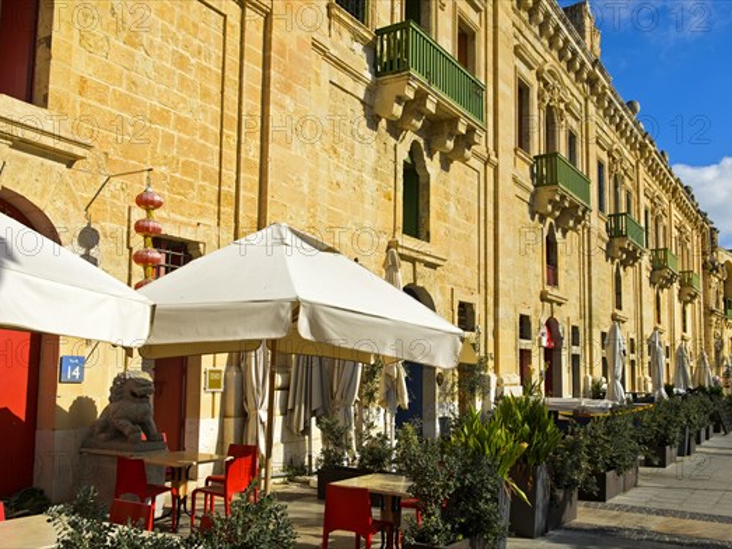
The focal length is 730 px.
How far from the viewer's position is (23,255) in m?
4.08

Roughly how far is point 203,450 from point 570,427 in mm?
4484

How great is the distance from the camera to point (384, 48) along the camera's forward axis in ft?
43.5

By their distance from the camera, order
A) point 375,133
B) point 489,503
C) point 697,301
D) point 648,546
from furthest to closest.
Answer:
point 697,301 → point 375,133 → point 648,546 → point 489,503

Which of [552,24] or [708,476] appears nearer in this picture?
[708,476]

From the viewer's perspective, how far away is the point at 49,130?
7190mm

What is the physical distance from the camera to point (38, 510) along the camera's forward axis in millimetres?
6794

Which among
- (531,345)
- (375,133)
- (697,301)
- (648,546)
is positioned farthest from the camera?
(697,301)

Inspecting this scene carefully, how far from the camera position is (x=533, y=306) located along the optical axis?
19671mm

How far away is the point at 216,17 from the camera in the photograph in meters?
9.77

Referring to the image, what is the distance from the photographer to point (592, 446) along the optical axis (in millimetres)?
9015

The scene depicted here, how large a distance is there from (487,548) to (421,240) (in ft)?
30.7

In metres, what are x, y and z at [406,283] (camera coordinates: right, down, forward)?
(0.75, 0.17, 13.50)

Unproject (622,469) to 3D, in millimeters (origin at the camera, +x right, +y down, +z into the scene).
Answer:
(3340, 2546, 9492)

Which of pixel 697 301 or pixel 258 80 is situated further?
pixel 697 301

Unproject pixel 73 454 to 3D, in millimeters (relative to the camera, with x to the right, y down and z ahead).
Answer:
(-2929, 1802, 7371)

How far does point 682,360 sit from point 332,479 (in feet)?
56.9

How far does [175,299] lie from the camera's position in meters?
5.30

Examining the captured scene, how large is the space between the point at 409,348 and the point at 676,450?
33.6 ft

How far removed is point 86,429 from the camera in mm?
7511

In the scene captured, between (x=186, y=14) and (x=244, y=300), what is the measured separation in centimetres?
564

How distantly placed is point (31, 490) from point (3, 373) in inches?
45.6

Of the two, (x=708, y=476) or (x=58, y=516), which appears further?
(x=708, y=476)
